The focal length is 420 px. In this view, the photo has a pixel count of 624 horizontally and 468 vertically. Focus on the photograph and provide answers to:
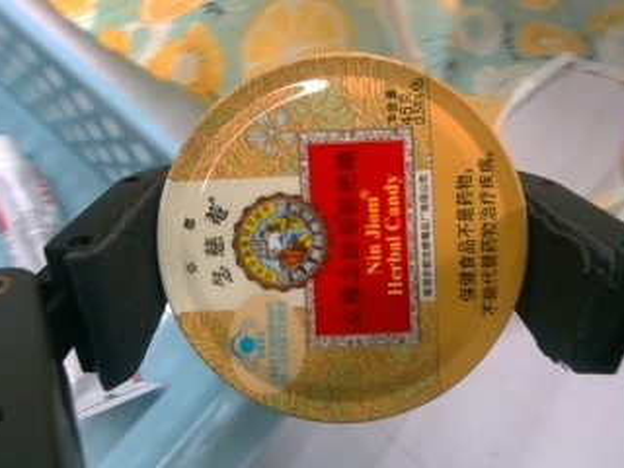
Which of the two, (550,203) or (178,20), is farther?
(178,20)

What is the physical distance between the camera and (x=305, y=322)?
0.072m

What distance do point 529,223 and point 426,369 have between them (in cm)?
3.2

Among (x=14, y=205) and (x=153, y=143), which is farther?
(x=14, y=205)

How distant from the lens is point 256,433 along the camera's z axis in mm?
178

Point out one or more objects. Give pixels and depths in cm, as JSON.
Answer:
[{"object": "white tube", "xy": [18, 184], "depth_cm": 17.7}, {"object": "round gold candy tin", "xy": [344, 234], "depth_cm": 7.2}]

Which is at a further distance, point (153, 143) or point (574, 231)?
point (153, 143)

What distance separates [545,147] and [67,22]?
289 mm

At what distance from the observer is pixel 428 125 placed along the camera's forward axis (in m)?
0.072

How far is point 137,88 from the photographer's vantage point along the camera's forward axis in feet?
0.750

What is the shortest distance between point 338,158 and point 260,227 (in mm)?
18

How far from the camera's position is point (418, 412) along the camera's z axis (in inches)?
7.57

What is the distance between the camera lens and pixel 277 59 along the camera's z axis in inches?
7.01

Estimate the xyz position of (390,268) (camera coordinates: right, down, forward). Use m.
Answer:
(0.013, 0.006, 0.072)

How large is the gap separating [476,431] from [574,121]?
0.203 meters

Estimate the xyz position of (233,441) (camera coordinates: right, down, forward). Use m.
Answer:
(-0.033, 0.087, 0.175)

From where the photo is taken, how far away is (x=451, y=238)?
0.073m

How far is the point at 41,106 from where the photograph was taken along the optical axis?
187 mm
